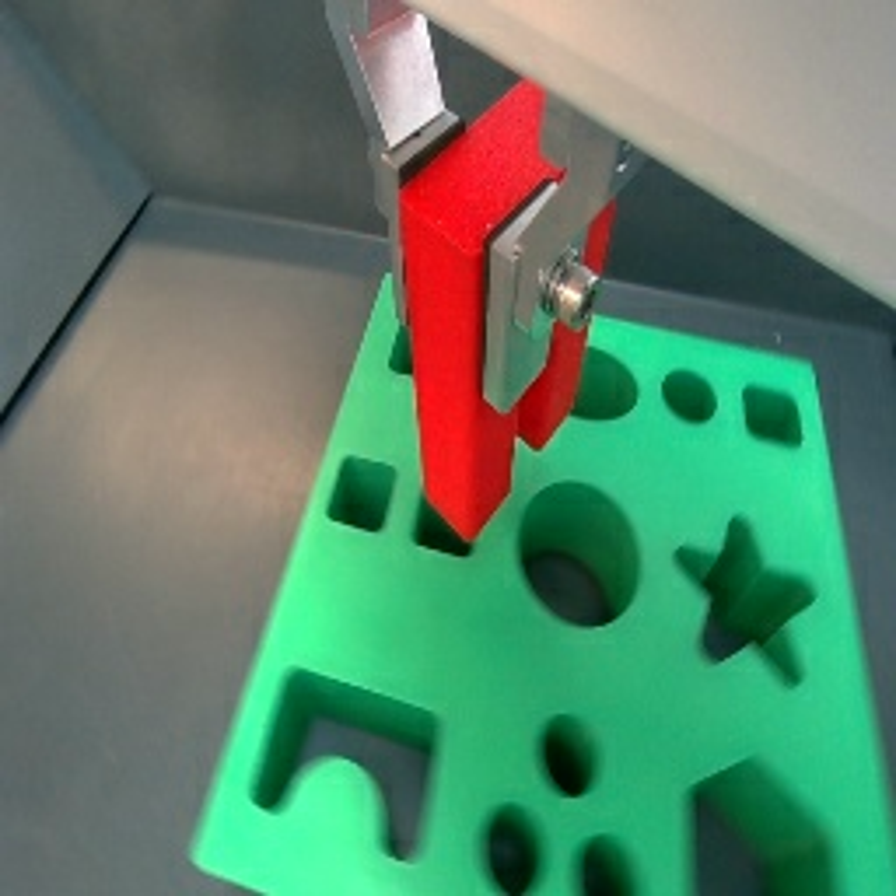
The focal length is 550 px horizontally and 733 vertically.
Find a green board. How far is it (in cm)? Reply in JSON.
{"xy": [656, 631], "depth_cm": 21.6}
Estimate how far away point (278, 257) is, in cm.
39.3
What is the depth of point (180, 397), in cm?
33.4
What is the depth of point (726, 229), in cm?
33.8
